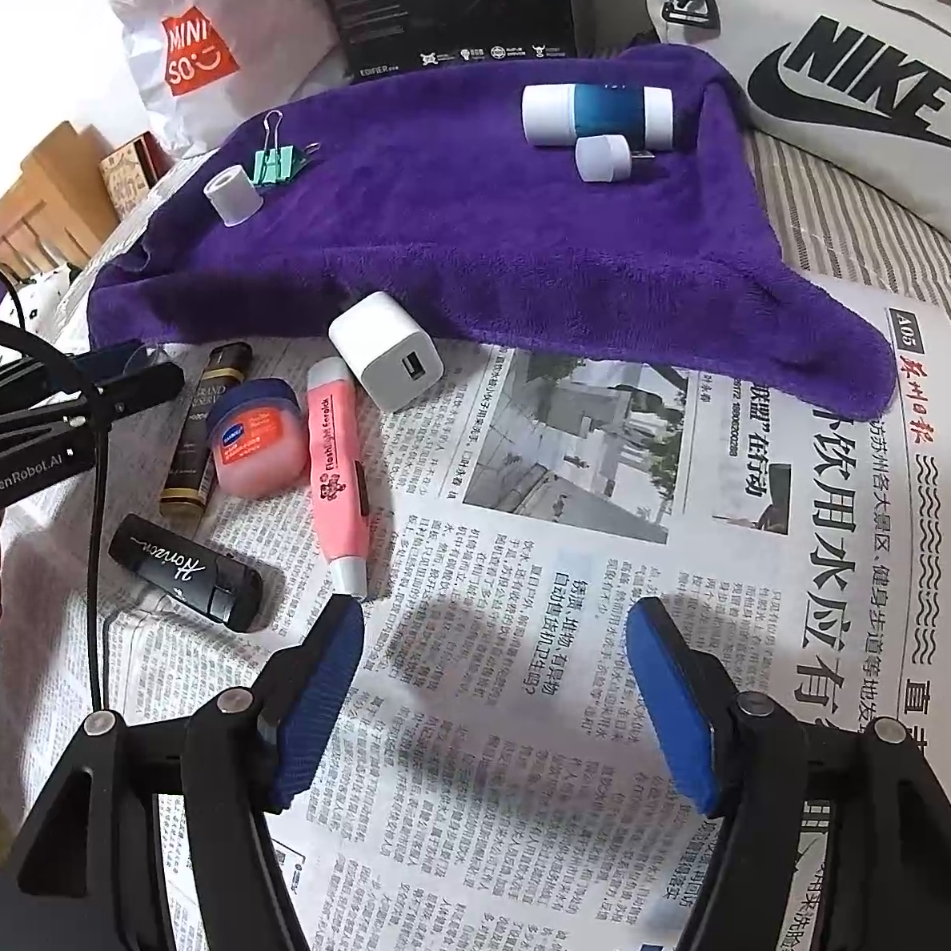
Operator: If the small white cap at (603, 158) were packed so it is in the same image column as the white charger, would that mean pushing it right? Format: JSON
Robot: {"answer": "no"}
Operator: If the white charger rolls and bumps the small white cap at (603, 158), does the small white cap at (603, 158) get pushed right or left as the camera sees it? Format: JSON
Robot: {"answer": "right"}
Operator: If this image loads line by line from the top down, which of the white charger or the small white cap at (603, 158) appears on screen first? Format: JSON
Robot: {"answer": "the small white cap"}
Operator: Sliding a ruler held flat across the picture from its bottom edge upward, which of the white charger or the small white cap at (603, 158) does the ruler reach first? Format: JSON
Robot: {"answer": "the white charger"}
